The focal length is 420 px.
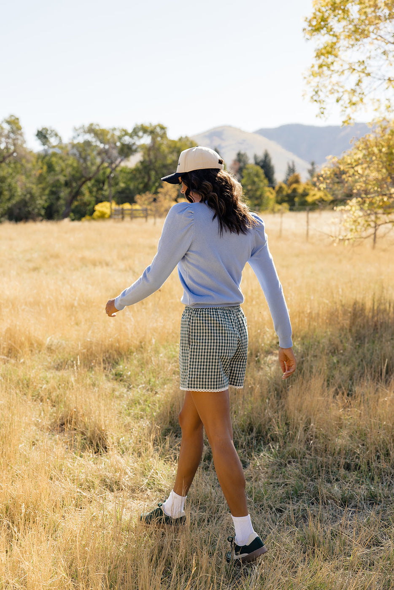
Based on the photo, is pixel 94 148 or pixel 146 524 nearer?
pixel 146 524

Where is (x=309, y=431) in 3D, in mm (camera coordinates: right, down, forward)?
(883, 1068, 3291)

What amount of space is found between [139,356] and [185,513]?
103 inches

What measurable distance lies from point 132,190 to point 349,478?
2125 inches

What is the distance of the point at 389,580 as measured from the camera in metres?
1.96

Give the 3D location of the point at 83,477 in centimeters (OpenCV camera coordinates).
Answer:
(-73, 117, 270)

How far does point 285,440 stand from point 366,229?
5185 mm

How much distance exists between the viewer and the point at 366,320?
5.68 m

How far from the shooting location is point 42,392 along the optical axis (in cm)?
388

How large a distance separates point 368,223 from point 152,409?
17.4 feet

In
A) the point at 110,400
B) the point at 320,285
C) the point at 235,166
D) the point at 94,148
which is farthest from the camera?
the point at 235,166

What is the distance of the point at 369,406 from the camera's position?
138 inches

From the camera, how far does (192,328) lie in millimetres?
2004

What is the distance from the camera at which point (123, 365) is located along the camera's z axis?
15.4 ft

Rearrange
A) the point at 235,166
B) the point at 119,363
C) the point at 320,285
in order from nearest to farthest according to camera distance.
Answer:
the point at 119,363
the point at 320,285
the point at 235,166

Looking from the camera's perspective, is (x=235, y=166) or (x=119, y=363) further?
(x=235, y=166)

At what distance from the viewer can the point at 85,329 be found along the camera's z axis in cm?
550

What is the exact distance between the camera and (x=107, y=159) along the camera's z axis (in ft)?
161

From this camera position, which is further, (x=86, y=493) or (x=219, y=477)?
(x=86, y=493)

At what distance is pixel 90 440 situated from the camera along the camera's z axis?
3.27m

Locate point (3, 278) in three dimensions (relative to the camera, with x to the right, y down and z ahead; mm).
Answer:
(-4049, -349, 8805)

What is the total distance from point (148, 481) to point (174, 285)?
18.7 ft

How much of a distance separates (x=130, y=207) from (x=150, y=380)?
1683 inches
